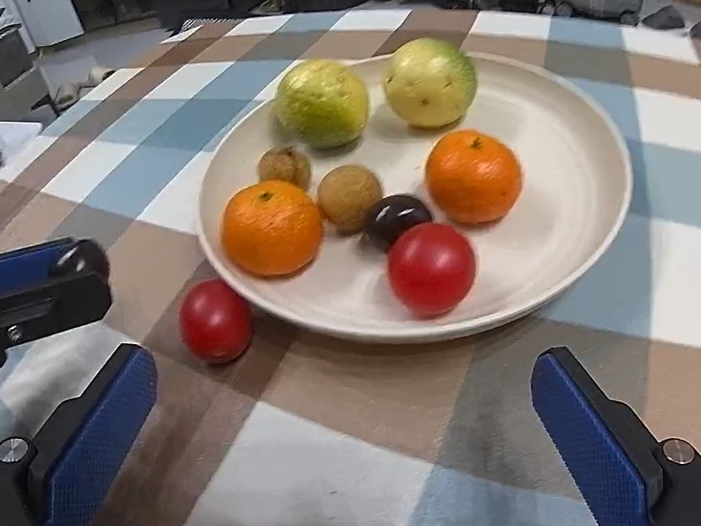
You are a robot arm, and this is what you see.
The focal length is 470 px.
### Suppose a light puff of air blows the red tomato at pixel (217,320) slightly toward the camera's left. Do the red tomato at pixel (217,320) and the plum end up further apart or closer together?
closer together

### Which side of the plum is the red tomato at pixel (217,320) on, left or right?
right

